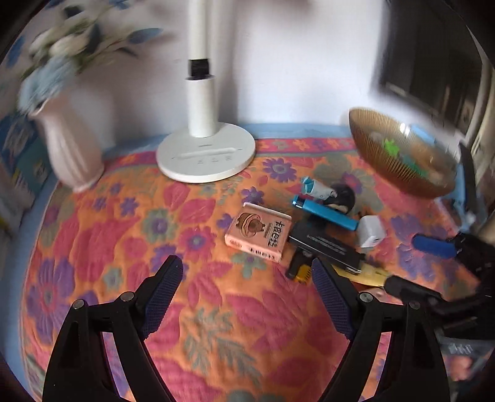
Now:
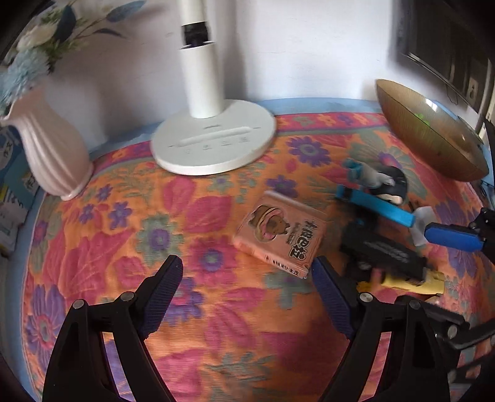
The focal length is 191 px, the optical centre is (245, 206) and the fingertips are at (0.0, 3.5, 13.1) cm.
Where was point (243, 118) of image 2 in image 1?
[230, 140]
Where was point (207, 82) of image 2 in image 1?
[204, 108]
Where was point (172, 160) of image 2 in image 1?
[173, 169]
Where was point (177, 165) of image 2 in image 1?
[176, 173]
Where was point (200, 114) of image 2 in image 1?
[197, 134]
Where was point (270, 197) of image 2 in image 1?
[249, 206]
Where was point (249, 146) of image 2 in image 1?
[232, 163]
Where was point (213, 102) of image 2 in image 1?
[209, 125]
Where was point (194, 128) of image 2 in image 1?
[192, 145]
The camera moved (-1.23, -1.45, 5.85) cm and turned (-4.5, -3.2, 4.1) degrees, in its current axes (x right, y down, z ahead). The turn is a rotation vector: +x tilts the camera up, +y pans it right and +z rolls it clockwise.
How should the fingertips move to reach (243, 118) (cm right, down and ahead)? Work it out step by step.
Match in image 1: (230, 140)
Lens distortion: small
Without the rotation = (230, 140) rotated by (4.5, 3.2, -4.1) degrees = (235, 124)
Parallax in x = 235 - 243 = -8 px, too small to triangulate
Estimated depth ≈ 21.9 cm
Right of the camera ≈ -0.3 cm
Down from the camera ≈ -10.9 cm
From the fingertips = (right, down, depth) - fingertips = (-0.3, -10.9, 21.9) - (0.0, 3.5, 13.1) = (-0.3, -14.4, 8.8) cm
Between the fingers? no
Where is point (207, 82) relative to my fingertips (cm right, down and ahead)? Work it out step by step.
Match in image 1: (204, 108)
Lens distortion: too large to triangulate
Estimated depth ≈ 18.8 cm
Right of the camera ≈ -4.5 cm
Down from the camera ≈ -14.8 cm
From the fingertips = (right, down, depth) - fingertips = (-4.5, -14.8, 18.8) - (0.0, 3.5, 13.1) = (-4.5, -18.3, 5.7) cm
Between the fingers? no
